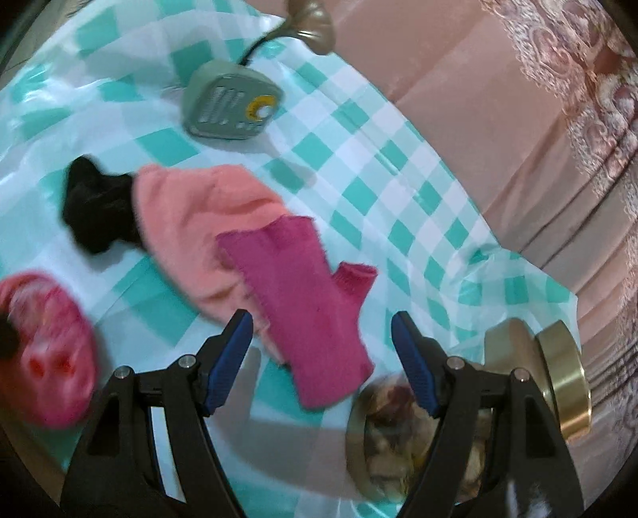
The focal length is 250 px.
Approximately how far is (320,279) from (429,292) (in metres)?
0.312

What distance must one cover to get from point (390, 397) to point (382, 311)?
5.08 inches

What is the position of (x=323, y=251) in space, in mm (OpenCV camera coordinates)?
(1, 3, 214)

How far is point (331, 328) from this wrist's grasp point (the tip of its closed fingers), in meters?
0.049

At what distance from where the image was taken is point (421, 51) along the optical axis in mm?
336

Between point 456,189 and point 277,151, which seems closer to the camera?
point 277,151

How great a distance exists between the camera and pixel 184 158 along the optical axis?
206 millimetres

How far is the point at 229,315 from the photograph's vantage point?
0.143 metres

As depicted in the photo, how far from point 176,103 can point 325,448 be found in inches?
15.23

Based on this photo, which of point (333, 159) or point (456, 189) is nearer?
point (333, 159)

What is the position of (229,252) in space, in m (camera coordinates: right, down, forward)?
(-0.061, 0.003, 0.152)

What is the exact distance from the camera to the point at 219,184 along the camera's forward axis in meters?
0.186

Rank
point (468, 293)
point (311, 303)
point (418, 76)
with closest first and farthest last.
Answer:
point (311, 303), point (418, 76), point (468, 293)

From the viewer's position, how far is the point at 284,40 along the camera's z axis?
353 mm

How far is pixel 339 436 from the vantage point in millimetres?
143

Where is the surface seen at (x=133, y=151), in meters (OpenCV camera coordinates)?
(-0.176, -0.090, 0.164)

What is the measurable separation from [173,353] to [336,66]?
1.657 ft

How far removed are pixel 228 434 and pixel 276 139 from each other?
379 mm

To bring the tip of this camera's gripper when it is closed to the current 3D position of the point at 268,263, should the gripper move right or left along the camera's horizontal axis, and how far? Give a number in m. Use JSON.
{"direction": "left", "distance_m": 0.039}

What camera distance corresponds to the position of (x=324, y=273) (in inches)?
7.76

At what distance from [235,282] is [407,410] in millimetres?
146

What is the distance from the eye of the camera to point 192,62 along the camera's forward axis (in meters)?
0.213

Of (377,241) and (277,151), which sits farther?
(377,241)

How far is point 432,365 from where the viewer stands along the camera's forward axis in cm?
7.3

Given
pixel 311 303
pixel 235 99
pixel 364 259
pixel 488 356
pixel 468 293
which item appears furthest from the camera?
pixel 468 293

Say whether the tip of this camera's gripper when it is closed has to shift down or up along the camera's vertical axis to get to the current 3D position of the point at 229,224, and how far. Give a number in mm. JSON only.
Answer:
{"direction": "up", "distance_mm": 55}

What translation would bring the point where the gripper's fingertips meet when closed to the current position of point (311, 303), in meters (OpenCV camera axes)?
(-0.009, 0.003, 0.043)
